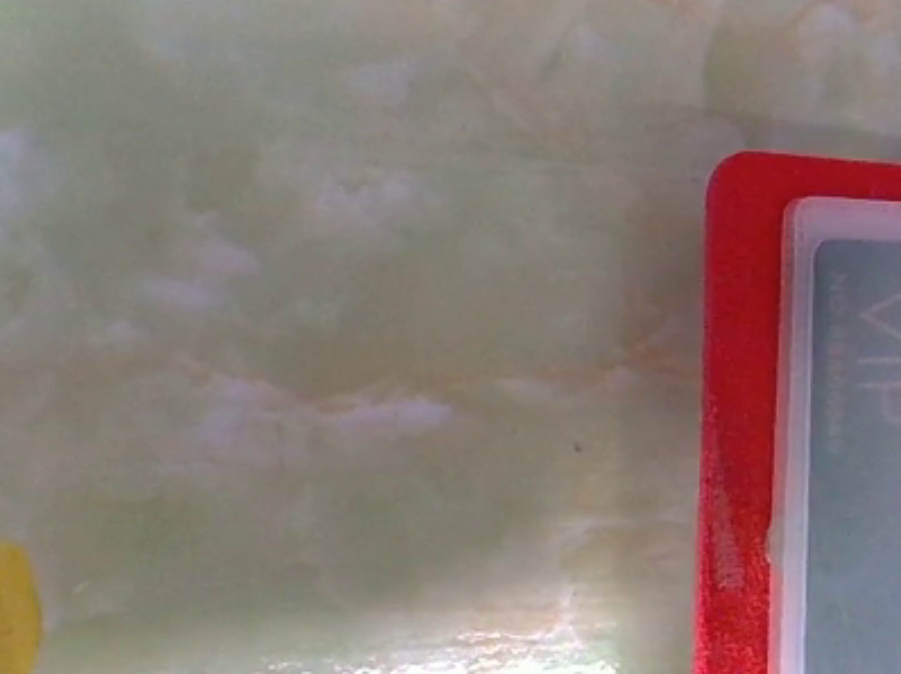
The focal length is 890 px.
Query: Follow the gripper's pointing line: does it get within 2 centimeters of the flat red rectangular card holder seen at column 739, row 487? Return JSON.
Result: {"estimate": false}
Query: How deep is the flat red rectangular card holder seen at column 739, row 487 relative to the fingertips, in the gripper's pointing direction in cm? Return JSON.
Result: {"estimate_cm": 2.8}
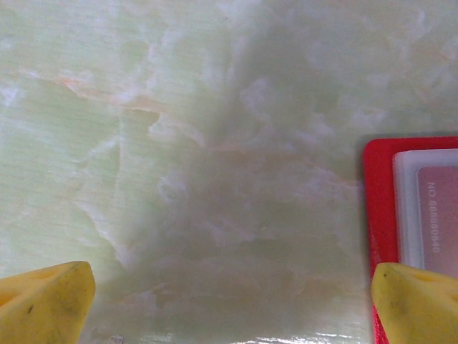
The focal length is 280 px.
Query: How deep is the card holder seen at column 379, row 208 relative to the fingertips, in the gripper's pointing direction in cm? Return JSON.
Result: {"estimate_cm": 2.5}
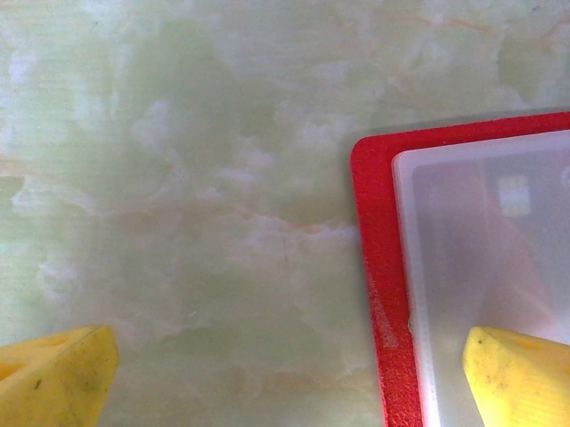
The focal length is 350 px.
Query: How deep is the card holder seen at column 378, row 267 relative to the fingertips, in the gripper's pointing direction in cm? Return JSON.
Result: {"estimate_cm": 1.3}
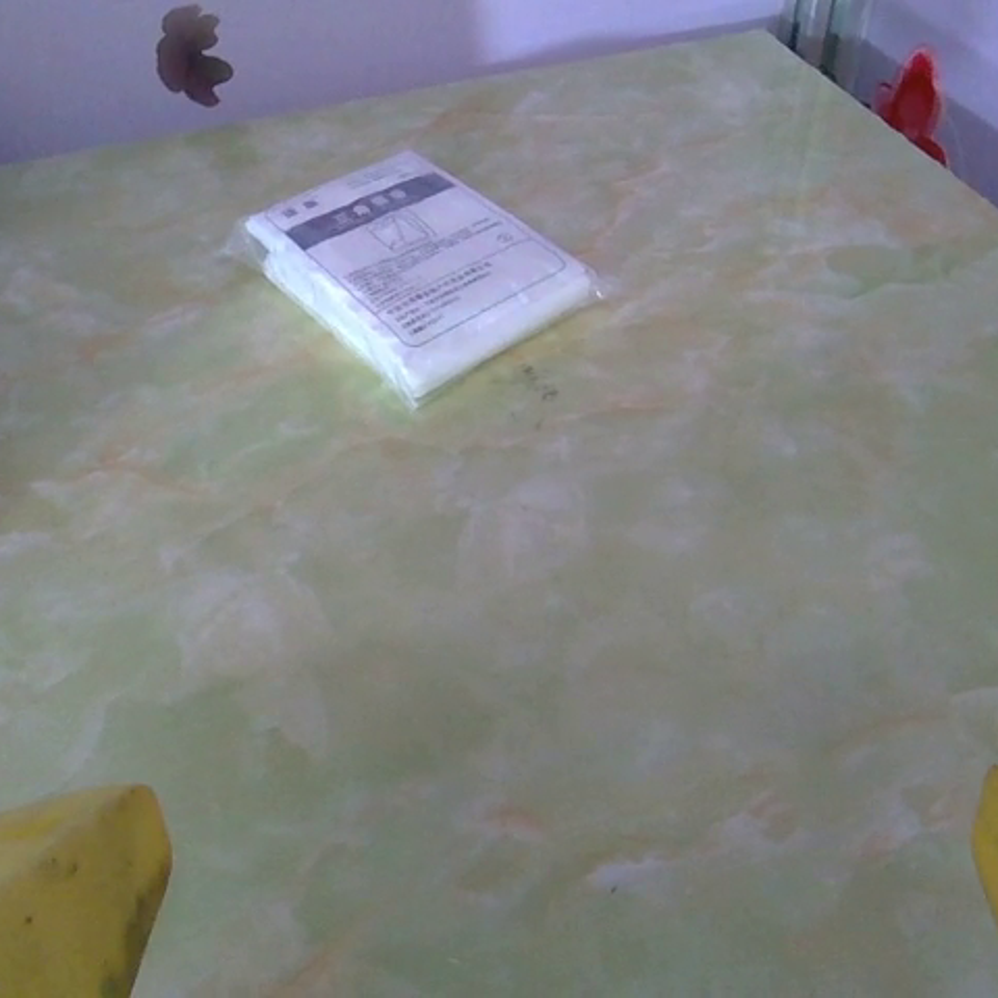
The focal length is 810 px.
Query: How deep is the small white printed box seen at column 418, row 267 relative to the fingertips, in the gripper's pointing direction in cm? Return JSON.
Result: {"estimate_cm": 18.5}
